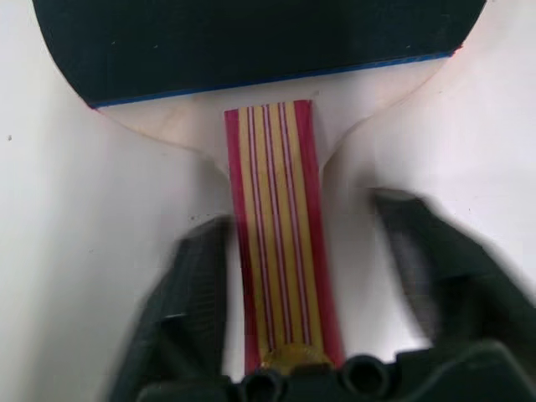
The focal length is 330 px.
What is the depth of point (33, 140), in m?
0.121
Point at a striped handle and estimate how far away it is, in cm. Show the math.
Pixel: (270, 140)
Edges: (273, 103), (293, 344)
Size in the image = sqrt((293 - 273)**2 + (344 - 103)**2) = 242 px
Real size ~ 6.7 cm
Distance = focal length * real size / size in the image = 330 * 6.7 / 242 = 9.1 cm
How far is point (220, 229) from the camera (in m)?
0.093
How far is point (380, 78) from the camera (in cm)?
10.0
